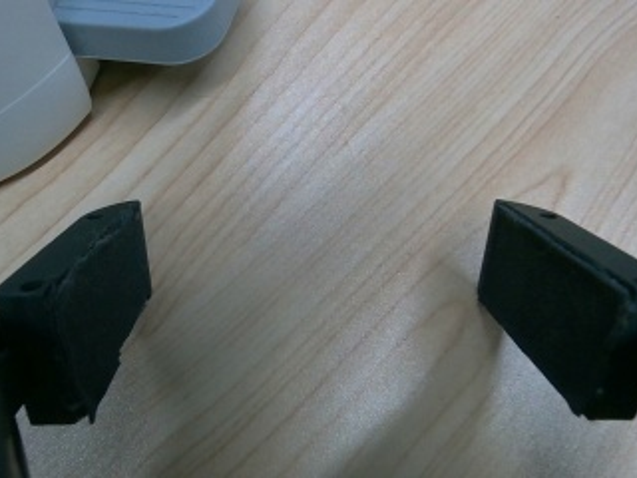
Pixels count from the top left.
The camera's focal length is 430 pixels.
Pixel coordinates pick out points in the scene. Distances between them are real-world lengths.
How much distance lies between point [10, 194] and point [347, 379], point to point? The estimated distance from point [347, 379] to point [10, 194] is 9.7 centimetres.
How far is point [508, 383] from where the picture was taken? The camera is separated from point [508, 383] by 9.7 centimetres.
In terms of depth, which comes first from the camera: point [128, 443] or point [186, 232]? Weighing point [128, 443] against point [186, 232] for camera distance, the nearer is point [128, 443].
